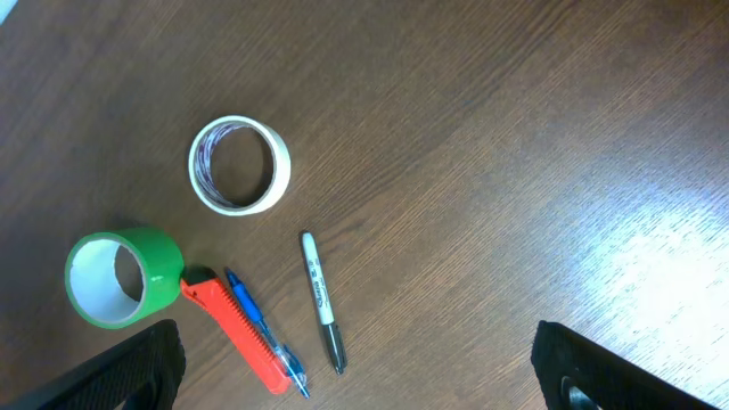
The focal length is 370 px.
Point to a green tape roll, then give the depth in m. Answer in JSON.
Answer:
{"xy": [120, 277], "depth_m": 0.389}

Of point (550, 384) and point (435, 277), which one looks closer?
point (550, 384)

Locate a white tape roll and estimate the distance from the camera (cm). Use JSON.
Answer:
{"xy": [238, 163], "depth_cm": 36.0}

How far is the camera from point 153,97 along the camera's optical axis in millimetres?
372

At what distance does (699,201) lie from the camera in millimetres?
299

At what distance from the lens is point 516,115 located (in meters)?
0.318

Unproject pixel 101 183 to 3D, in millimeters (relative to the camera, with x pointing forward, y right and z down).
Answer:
(386, -273, -21)

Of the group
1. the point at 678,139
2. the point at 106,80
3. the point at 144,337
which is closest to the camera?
the point at 144,337

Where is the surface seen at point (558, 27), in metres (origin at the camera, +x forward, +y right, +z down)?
(0.309, 0.167, -0.149)

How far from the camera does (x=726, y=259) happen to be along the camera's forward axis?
11.75 inches

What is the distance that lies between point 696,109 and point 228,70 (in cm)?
40.9

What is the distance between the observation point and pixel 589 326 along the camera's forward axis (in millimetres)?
317

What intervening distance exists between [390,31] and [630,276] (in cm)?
29.7

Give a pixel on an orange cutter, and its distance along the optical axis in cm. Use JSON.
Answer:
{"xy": [234, 334], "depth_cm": 35.8}

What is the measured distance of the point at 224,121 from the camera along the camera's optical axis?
0.334 m

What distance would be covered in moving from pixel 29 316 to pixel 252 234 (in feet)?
0.939

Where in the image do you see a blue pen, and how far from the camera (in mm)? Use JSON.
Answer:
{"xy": [264, 330], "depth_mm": 358}

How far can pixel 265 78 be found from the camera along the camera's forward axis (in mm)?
352

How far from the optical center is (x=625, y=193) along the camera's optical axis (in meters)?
0.308

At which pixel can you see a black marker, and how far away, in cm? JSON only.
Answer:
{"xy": [321, 298], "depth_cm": 34.3}

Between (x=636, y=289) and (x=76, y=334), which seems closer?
(x=636, y=289)

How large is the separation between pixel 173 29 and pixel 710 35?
47.1 cm
